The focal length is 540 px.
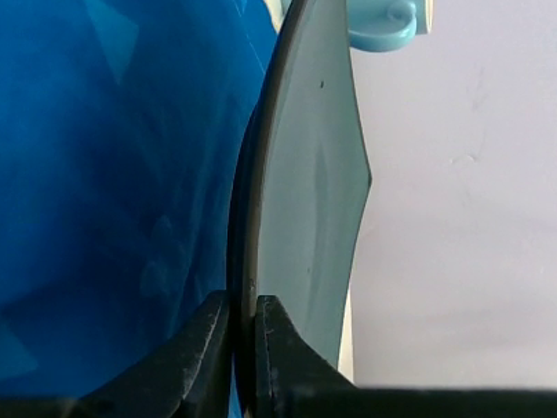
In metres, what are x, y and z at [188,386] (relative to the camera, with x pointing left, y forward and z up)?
(0.014, 0.083, -0.028)

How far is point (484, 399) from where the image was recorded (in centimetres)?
3.4

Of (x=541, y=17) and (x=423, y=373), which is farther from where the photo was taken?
(x=423, y=373)

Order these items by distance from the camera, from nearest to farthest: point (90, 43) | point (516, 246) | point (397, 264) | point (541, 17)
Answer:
1. point (90, 43)
2. point (541, 17)
3. point (516, 246)
4. point (397, 264)

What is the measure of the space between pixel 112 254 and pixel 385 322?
57.5 cm

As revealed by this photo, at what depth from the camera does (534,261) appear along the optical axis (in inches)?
25.41

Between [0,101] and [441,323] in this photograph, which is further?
[441,323]

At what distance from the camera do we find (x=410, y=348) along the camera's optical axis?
2.329 feet

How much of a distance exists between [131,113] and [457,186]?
1.724ft

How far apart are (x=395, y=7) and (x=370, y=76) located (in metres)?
0.30

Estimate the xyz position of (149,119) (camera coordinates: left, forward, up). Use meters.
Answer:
(0.052, 0.217, 0.036)

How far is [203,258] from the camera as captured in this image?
0.26 meters

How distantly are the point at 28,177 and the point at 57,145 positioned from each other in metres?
0.02

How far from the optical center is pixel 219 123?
284 millimetres

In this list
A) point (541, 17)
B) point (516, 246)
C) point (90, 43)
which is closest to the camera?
point (90, 43)

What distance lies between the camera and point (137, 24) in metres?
0.21

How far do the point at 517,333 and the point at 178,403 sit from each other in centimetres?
68.1

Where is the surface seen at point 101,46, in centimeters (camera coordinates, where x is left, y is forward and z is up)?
(6.1, 18.8, 5.6)

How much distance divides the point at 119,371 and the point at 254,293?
0.298 feet

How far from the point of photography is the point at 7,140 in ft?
0.48

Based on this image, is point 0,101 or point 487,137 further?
point 487,137

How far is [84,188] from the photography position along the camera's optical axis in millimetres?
177

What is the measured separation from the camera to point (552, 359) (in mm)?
660
